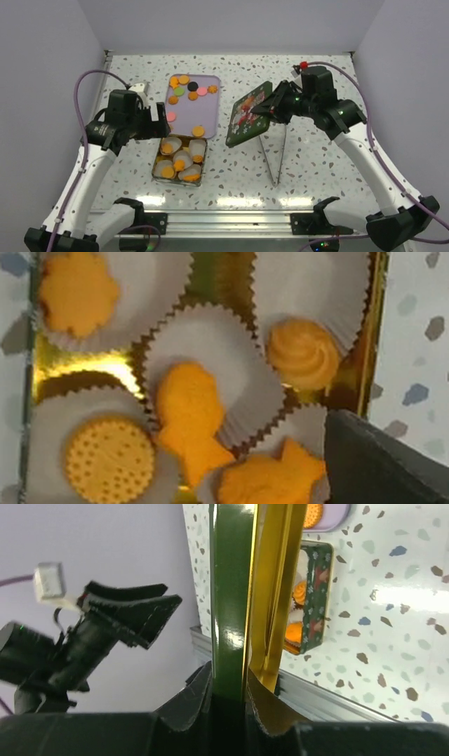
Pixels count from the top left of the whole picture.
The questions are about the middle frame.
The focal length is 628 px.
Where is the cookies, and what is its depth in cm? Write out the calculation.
Position in the image: (194, 418)
Edge pixels: (180, 364), (202, 477)
Apparent span = √((202 − 180)² + (477 − 364)²) = 115 px
Actual span ≈ 5.7 cm
Depth = focal length × actual span ÷ apparent span = 628 × 5.7 ÷ 115 = 31.1 cm
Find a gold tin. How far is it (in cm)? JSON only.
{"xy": [369, 345], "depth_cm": 32.2}
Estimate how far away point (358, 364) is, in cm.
32.6
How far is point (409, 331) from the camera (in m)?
0.375
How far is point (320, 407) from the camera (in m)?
0.332
